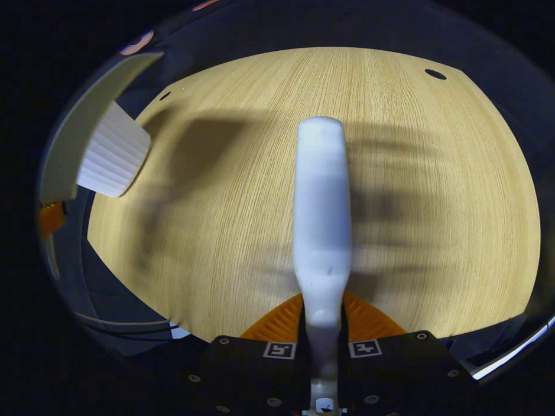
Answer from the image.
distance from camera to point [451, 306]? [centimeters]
9.8
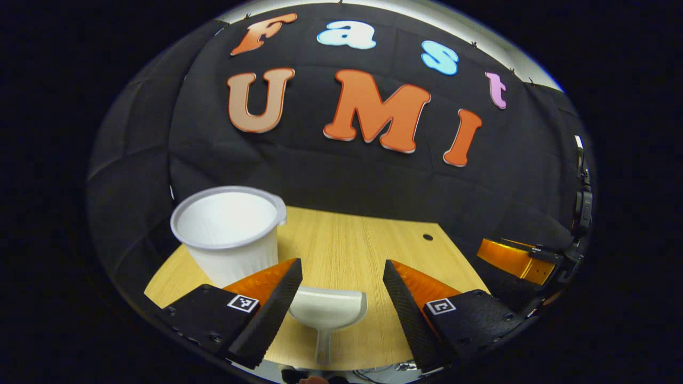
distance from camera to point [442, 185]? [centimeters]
46.3
